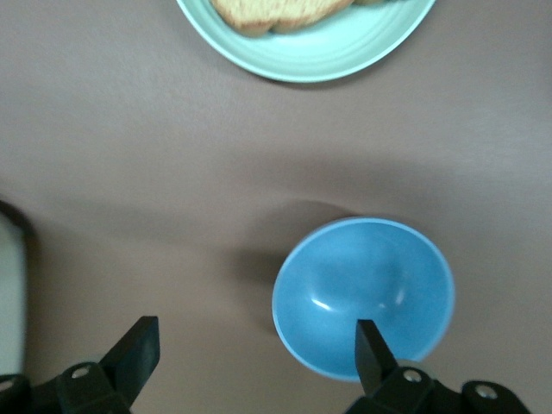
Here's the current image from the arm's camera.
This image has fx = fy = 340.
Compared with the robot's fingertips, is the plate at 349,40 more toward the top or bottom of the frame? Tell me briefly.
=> The plate at 349,40 is nearer the top of the frame than the robot's fingertips.
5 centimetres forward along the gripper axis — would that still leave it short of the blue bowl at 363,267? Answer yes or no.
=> Yes.
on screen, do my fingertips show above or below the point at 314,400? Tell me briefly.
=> The fingertips appear above the point at 314,400 in the camera image.
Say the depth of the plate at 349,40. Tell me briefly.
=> Looks like 24.8 centimetres.
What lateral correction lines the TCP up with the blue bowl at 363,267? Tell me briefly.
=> Roughly 8.4 centimetres right for the blue bowl at 363,267.
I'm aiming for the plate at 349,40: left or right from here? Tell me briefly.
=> My answer: right.
